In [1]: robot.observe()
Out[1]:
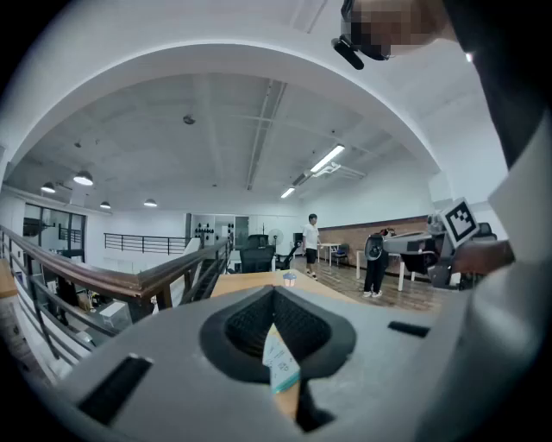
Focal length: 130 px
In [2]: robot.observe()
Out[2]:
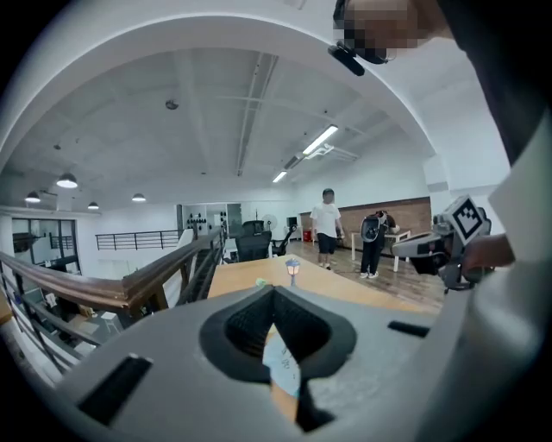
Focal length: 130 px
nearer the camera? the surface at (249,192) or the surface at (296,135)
surface at (296,135)
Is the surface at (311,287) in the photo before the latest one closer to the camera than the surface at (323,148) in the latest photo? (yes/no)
Yes.
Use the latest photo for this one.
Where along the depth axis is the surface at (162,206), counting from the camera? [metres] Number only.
4.28
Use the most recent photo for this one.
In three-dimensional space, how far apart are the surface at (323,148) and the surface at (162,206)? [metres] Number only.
6.02
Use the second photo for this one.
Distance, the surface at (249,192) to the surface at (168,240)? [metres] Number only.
3.97
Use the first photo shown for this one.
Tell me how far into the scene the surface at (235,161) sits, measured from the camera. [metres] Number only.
3.79
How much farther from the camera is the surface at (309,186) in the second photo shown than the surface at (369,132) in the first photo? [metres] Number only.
3.26
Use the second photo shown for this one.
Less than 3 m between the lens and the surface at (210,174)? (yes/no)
No.
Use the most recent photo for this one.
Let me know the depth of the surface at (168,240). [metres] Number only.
4.39
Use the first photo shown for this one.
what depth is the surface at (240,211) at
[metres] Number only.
5.46
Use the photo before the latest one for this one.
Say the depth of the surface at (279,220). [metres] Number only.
5.82
